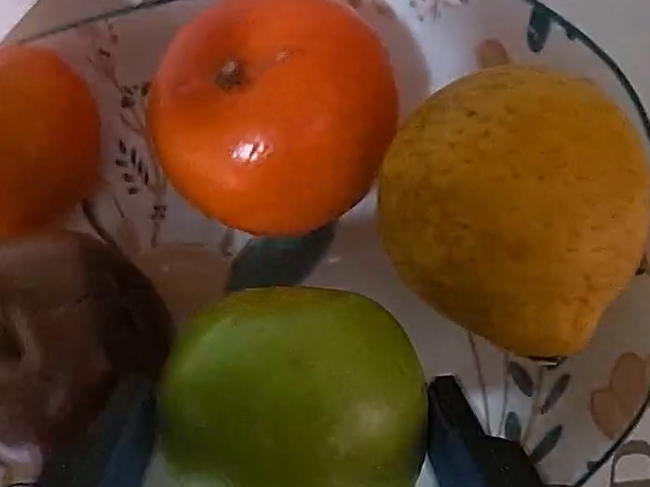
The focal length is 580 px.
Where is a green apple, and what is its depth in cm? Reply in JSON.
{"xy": [292, 395], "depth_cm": 9.6}
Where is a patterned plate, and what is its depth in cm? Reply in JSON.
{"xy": [448, 20], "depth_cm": 14.2}
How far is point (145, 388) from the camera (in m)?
0.11
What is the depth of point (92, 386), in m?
0.12
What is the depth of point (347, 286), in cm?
15.4
